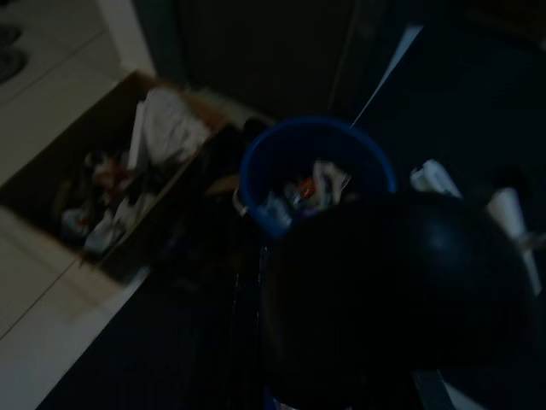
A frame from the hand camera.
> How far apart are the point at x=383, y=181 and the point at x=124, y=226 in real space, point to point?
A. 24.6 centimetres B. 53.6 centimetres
B
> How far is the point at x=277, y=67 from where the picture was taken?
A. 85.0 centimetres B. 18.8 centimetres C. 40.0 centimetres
A
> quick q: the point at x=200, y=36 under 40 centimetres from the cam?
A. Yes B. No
B
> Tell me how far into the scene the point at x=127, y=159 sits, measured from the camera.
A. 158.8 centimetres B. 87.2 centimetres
B
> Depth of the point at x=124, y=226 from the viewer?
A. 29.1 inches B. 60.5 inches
A
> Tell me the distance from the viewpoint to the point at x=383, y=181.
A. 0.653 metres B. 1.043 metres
A
